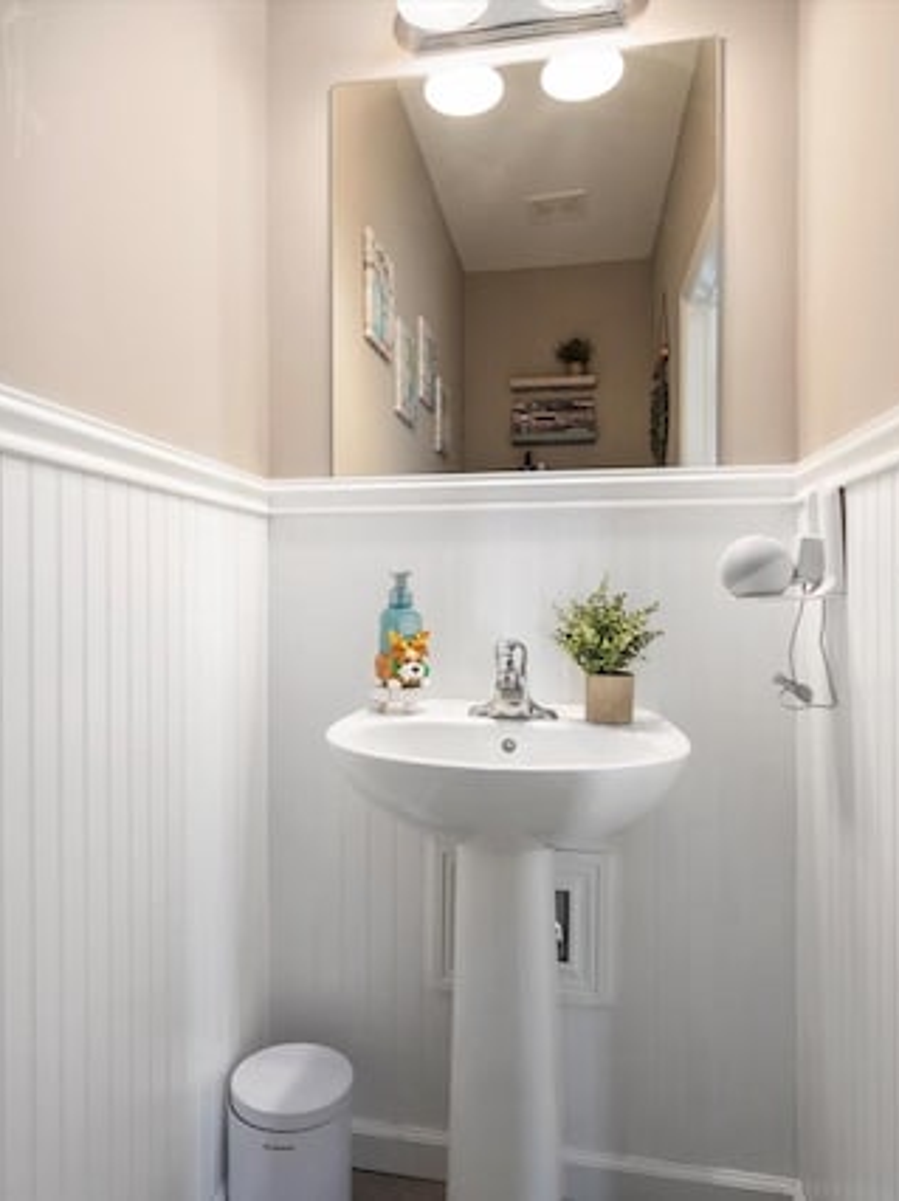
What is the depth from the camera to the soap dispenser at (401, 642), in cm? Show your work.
Edges: (406, 571), (400, 712)
Actual size across the view ≈ 25.8 cm
Apparent size = √((406 - 400)² + (712 - 571)²) = 141 px
Focal length ≈ 840 px
Depth = focal length · actual size / apparent size = 840 · 25.8 / 141 = 153.7 cm
